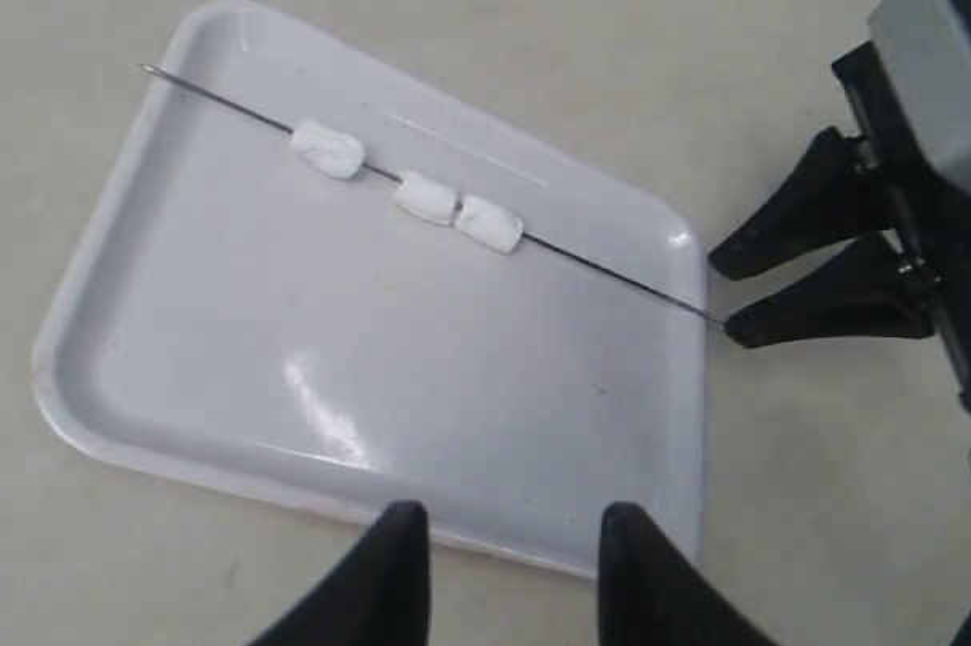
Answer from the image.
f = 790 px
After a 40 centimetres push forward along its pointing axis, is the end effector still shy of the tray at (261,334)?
no

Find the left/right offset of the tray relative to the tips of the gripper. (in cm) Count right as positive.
-9.0

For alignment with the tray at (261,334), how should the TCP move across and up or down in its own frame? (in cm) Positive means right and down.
-9.0, 2.3

